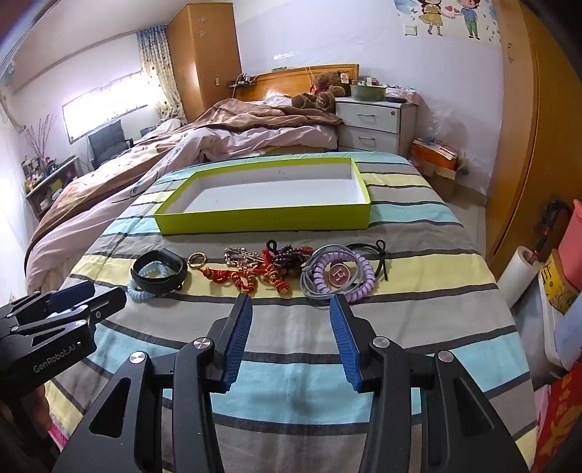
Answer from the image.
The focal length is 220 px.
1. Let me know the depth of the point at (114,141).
70.2 in or so.
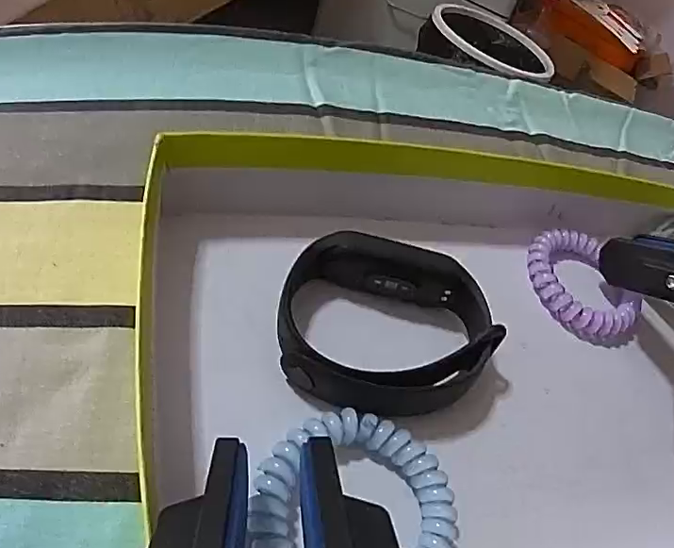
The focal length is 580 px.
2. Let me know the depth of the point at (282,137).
7.0 in or so.
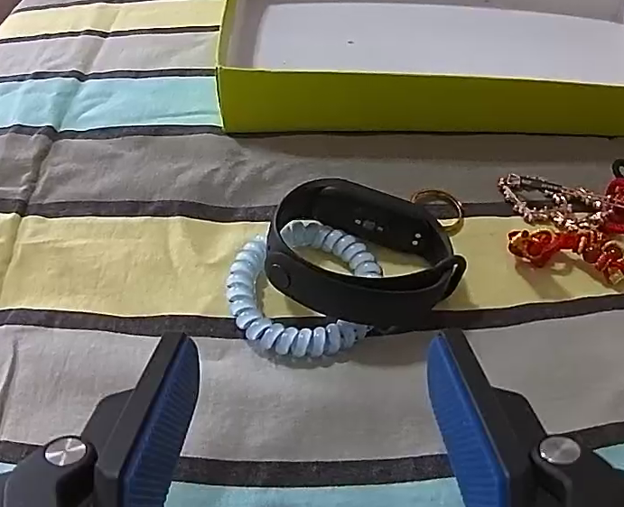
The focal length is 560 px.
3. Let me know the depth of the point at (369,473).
6.0 in or so.
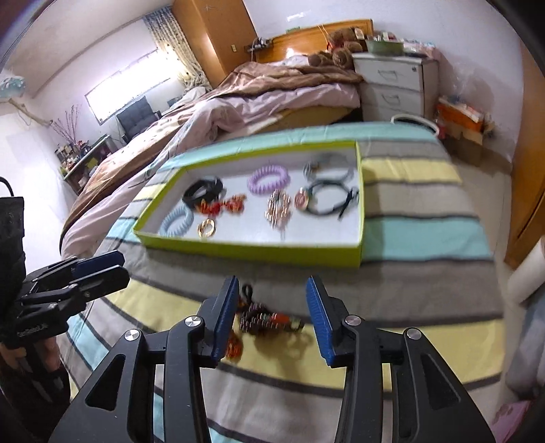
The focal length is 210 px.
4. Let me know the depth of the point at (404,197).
7.2 in or so.
